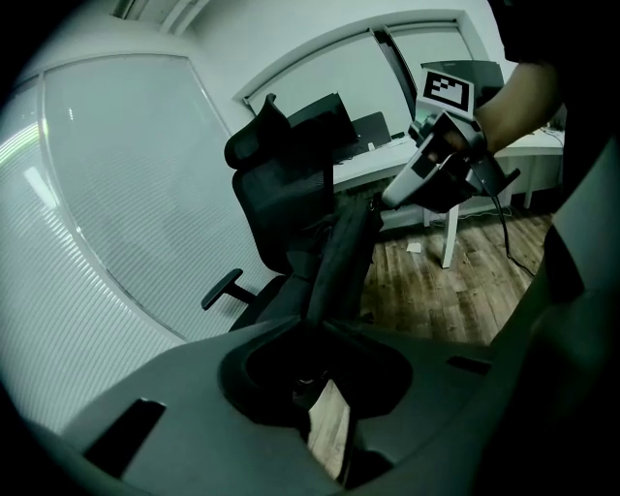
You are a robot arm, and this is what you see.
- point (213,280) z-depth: 78.1 centimetres
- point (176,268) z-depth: 60.7 centimetres
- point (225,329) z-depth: 76.6 centimetres
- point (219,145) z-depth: 92.3 centimetres
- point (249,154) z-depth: 51.0 centimetres
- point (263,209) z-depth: 59.9 centimetres
